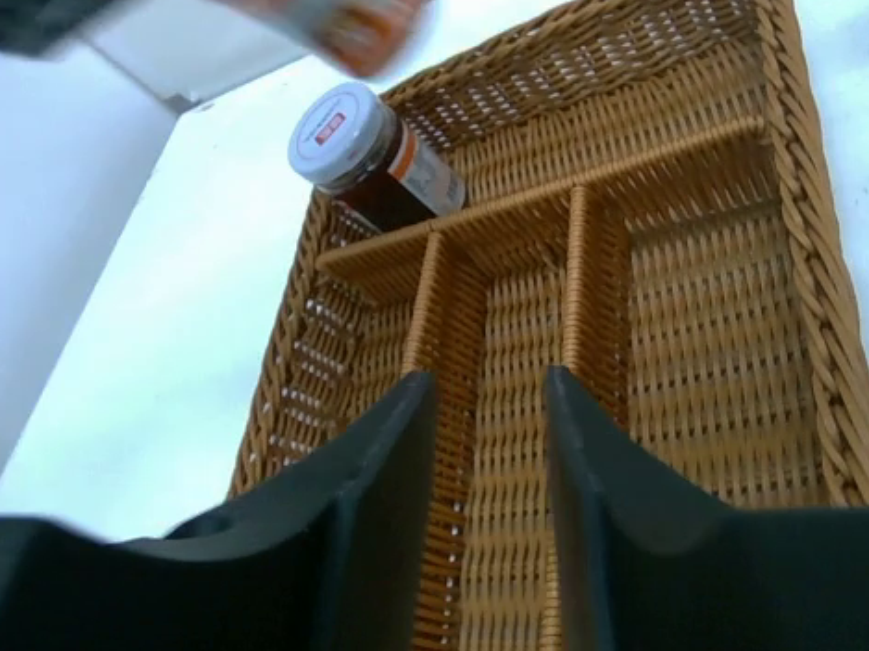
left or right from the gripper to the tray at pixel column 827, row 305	Right.
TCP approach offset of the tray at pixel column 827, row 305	68 millimeters.
